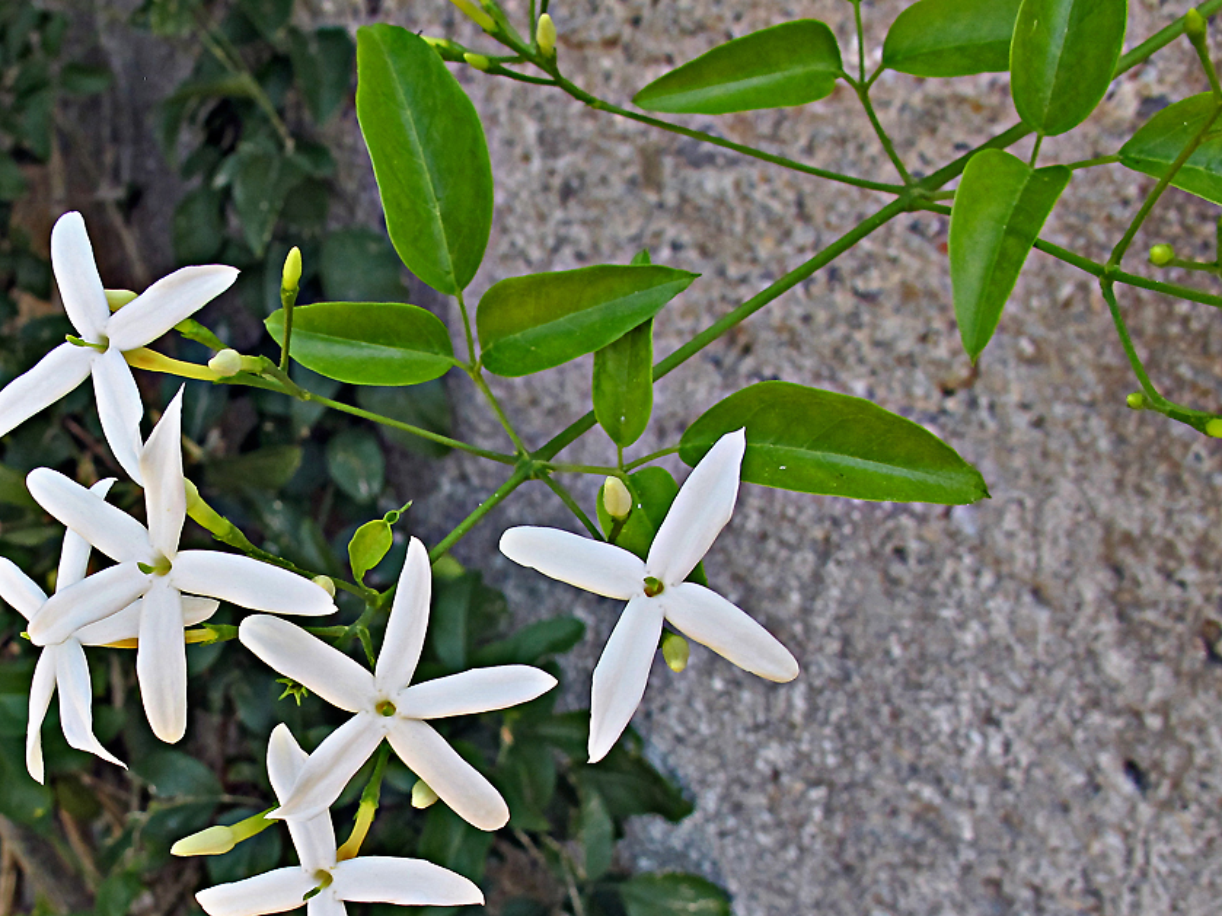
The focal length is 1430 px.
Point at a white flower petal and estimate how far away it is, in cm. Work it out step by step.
Position in the image: (162, 661)
Endpoints: (159, 580), (165, 741)
Apparent span = √((165 − 159)² + (741 − 580)²) = 161 px
Physical span ≈ 1.8 cm
Depth = focal length × physical span / apparent span = 1430 × 1.8 / 161 = 16.0 cm
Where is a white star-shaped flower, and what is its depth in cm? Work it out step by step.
Position in the image: (156, 571)
Endpoints: (48, 469), (182, 734)
Apparent span = √((182 − 48)² + (734 − 469)²) = 297 px
Physical span ≈ 3.3 cm
Depth = focal length × physical span / apparent span = 1430 × 3.3 / 297 = 15.9 cm
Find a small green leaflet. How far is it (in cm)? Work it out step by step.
Position in the image: (835, 447)
Endpoints: (698, 418), (983, 479)
Apparent span = √((983 − 698)² + (479 − 418)²) = 291 px
Physical span ≈ 3.4 cm
Depth = focal length × physical span / apparent span = 1430 × 3.4 / 291 = 16.7 cm
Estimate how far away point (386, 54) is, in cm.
17.9
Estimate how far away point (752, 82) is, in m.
0.20
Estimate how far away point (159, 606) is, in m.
0.16
